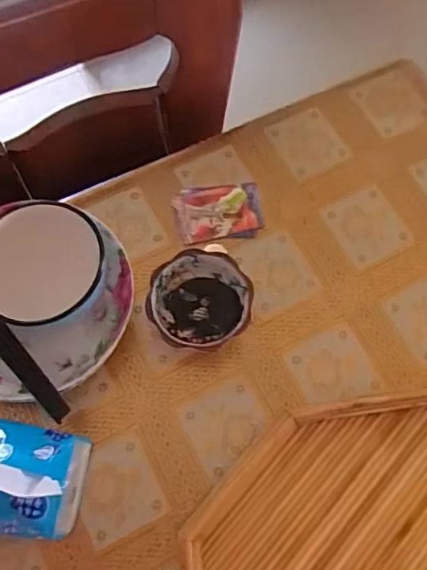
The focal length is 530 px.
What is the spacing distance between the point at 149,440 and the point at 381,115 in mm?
476

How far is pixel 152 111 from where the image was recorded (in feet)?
2.121

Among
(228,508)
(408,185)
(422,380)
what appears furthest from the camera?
(408,185)

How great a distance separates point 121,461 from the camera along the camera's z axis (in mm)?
504

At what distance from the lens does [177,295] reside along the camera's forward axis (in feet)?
1.816

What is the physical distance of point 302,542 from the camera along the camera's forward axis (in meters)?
0.469

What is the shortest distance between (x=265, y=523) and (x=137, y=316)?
236 millimetres

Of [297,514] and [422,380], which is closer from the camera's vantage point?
[297,514]

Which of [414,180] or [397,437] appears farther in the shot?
[414,180]

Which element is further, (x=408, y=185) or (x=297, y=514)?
(x=408, y=185)

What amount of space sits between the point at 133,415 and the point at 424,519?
284 millimetres

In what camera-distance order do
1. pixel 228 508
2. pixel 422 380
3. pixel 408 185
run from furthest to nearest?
1. pixel 408 185
2. pixel 422 380
3. pixel 228 508

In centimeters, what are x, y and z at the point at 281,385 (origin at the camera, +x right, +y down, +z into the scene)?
(6.8, 10.2, 53.6)

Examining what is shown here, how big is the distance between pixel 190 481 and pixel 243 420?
0.254 feet

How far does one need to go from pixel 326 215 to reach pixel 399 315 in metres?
0.138

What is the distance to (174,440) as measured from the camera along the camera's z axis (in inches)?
20.13

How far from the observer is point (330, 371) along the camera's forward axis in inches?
21.38

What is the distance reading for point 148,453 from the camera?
507 millimetres

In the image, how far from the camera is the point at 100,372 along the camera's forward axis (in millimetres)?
533

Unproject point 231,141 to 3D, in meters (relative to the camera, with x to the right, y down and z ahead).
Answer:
(0.021, -0.170, 0.638)

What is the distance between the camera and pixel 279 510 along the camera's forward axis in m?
0.478

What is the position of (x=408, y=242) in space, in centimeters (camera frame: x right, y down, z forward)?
(21.5, -4.7, 59.4)

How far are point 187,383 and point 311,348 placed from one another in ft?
0.435
